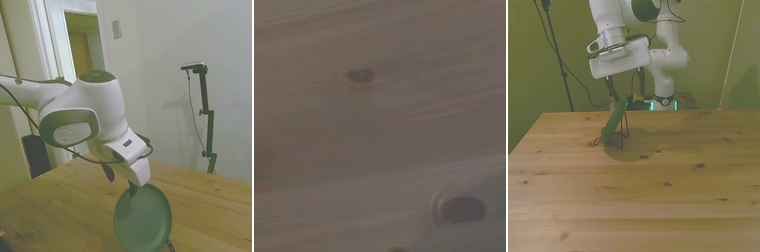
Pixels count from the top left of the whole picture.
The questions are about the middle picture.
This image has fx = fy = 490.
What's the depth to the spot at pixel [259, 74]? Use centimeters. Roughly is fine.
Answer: 44 cm
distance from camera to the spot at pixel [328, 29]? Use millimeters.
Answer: 433 mm
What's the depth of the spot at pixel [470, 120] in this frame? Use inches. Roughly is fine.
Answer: 14 in
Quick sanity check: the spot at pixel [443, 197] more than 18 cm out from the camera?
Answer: yes
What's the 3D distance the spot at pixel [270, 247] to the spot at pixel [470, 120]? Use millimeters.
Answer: 181 mm
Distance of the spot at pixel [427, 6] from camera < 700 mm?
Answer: yes
